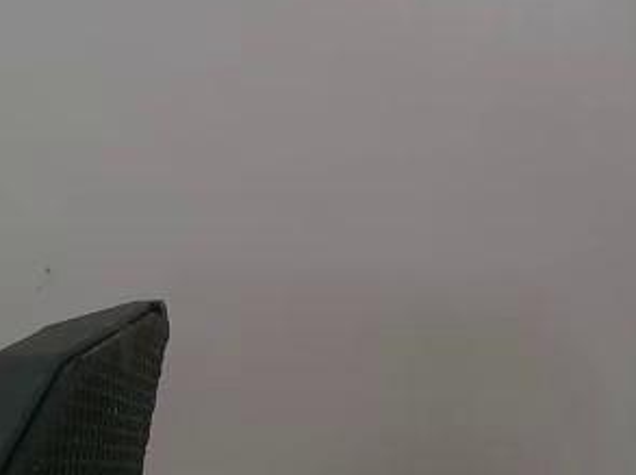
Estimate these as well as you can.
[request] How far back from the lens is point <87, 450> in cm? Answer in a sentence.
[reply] It's roughly 8 cm from the lens.
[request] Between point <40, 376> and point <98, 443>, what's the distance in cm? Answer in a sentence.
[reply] That's roughly 1 cm.
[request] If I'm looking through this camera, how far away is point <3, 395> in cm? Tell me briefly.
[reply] Depth: 7 cm.
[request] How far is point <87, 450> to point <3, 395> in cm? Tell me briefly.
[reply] Just about 1 cm.
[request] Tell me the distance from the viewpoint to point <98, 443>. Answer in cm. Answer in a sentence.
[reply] I'd say 8 cm.
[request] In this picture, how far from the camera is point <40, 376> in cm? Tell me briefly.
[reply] Close to 7 cm.
